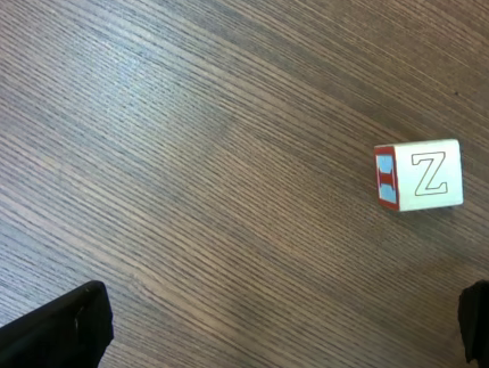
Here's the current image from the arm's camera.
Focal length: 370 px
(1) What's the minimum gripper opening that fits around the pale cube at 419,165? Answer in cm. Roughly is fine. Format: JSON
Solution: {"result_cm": 4}
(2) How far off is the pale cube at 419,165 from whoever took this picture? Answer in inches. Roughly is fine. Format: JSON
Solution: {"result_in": 6}
